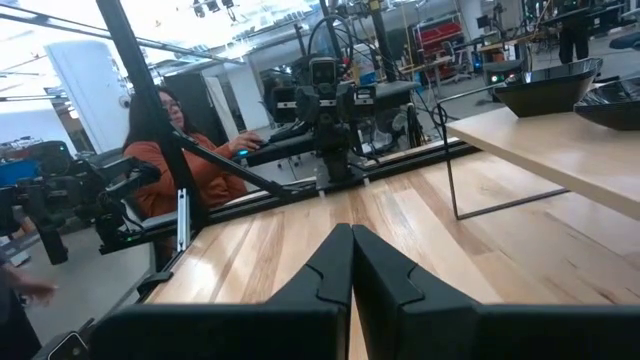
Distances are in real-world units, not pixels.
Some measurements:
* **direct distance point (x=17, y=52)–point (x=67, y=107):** 24.7 inches.
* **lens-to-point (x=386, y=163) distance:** 31.1 inches.
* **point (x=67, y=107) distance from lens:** 136.3 inches.
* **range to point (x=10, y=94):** 126.9 inches.
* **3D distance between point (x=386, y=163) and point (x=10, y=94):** 164.1 inches.
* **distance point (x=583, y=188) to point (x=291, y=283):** 8.6 inches.
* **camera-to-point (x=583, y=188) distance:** 7.9 inches.
